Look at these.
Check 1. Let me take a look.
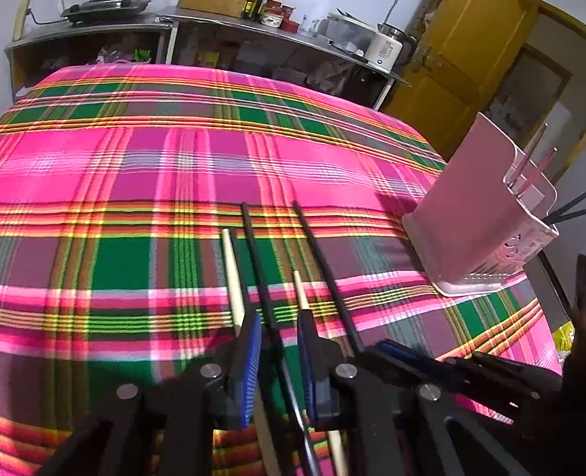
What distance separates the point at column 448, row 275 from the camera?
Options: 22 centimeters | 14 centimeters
22 centimeters
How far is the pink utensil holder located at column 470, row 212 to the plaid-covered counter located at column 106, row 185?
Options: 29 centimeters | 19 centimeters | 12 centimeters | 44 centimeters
29 centimeters
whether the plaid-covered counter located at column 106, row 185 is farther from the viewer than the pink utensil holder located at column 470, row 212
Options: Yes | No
No
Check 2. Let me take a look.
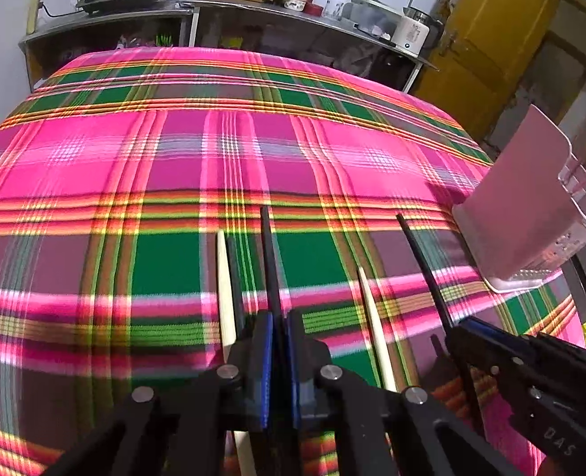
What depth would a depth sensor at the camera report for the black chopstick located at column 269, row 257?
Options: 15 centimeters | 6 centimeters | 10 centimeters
15 centimeters
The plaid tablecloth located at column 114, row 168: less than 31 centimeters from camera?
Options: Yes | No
Yes
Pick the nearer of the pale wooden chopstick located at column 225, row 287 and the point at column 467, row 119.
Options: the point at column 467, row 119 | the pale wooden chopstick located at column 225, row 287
the pale wooden chopstick located at column 225, row 287
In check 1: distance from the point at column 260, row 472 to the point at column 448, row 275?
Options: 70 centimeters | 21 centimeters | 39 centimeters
21 centimeters
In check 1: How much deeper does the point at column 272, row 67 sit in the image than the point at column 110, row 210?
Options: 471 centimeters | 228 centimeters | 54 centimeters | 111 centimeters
111 centimeters
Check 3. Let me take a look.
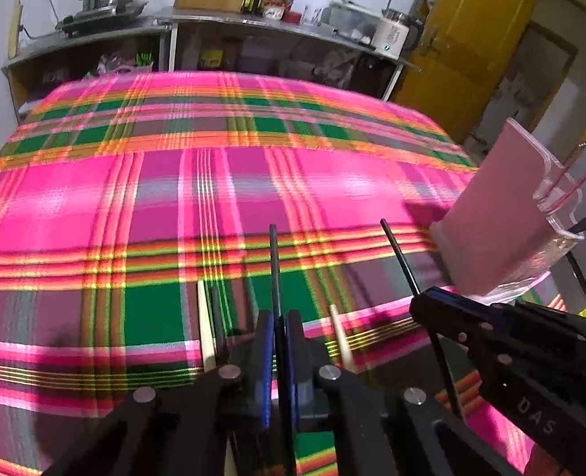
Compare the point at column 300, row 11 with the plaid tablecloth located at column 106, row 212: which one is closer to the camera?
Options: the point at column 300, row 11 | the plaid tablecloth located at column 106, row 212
the plaid tablecloth located at column 106, row 212
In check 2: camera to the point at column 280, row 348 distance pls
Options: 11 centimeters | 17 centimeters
11 centimeters
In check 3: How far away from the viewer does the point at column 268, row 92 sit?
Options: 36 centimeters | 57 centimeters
36 centimeters
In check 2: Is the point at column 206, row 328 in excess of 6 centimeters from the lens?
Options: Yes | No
Yes
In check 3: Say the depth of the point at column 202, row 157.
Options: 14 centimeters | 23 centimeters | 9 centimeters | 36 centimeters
23 centimeters
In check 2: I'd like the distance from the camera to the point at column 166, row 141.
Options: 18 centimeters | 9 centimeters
18 centimeters
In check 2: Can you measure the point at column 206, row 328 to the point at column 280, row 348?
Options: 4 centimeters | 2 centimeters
4 centimeters
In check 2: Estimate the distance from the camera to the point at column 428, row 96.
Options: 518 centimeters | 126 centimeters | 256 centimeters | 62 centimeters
126 centimeters
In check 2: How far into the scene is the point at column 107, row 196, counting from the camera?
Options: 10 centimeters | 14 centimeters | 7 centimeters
14 centimeters
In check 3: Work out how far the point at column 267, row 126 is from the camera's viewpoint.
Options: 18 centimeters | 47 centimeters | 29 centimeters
29 centimeters
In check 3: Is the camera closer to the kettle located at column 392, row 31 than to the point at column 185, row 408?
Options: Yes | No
No
